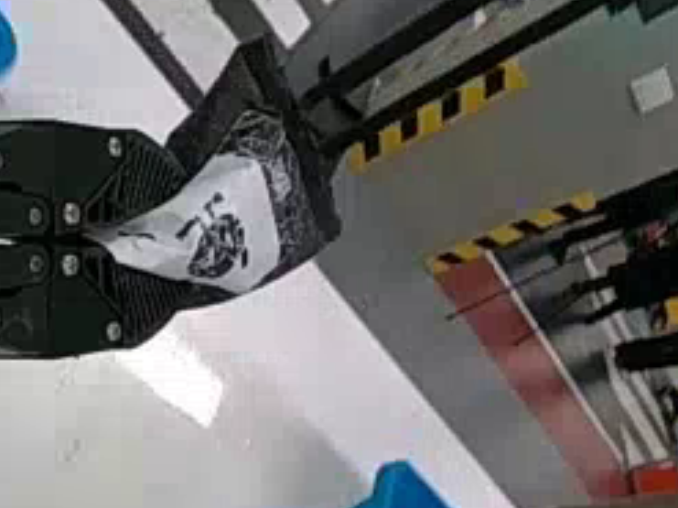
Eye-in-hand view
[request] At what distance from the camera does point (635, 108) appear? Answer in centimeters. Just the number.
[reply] 216.2
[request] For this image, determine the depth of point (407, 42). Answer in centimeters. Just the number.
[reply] 223.8
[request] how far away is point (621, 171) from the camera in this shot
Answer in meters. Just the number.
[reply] 2.312
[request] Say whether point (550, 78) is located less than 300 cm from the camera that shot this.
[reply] Yes.
